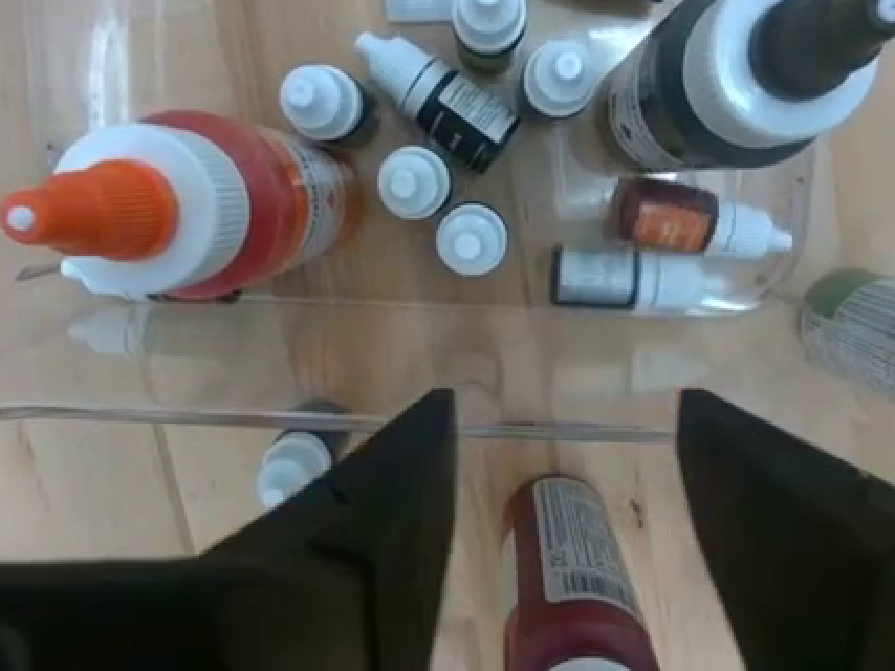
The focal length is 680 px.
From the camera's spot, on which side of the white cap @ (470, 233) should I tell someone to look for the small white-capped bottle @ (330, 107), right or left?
left
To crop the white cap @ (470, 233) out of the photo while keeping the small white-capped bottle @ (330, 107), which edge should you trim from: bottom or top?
bottom
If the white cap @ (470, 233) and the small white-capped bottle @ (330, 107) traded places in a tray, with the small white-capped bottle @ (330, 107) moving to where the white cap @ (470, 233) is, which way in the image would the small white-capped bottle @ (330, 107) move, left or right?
right
